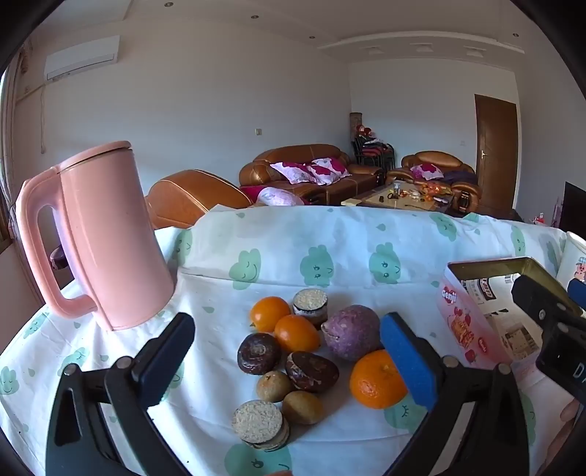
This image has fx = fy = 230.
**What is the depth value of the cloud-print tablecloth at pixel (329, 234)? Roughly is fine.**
31cm

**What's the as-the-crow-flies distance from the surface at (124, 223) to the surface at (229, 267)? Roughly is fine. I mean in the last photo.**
16cm

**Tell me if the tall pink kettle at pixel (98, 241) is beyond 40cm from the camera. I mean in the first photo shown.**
No

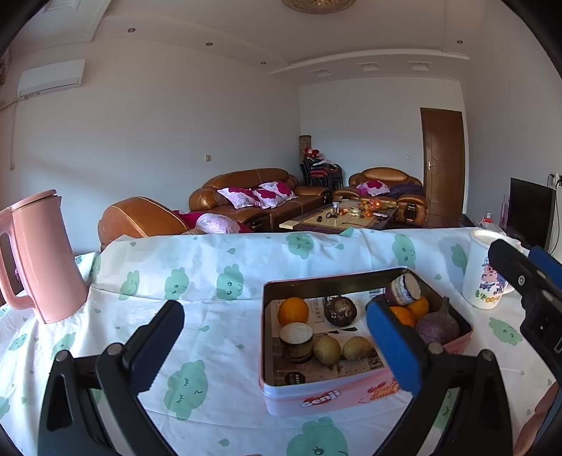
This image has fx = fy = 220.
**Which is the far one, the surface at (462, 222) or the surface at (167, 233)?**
The surface at (462, 222)

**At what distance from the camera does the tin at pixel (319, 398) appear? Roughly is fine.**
12cm

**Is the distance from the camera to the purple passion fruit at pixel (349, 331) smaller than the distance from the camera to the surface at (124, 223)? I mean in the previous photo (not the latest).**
Yes

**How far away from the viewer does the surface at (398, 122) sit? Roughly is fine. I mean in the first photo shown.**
339cm

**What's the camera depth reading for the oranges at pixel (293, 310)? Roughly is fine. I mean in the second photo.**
23cm

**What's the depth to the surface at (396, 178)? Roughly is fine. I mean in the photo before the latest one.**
309cm

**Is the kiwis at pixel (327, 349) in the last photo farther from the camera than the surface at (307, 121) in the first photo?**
No

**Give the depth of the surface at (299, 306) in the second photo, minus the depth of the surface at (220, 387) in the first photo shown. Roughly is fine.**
8cm

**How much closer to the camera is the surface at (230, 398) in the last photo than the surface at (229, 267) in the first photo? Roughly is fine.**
16cm

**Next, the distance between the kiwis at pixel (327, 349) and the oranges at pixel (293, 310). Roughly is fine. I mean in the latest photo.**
6cm

